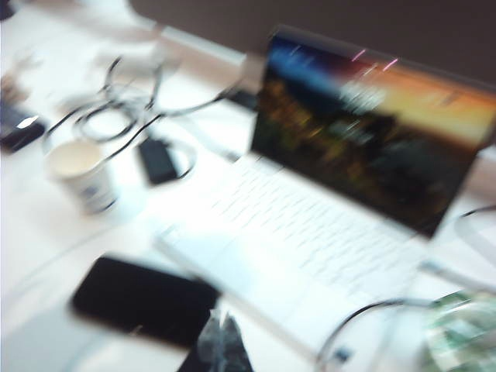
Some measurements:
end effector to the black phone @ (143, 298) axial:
8.6 in
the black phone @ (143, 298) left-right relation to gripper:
left
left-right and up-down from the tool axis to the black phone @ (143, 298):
left: 4.8 in, then down: 9.7 in
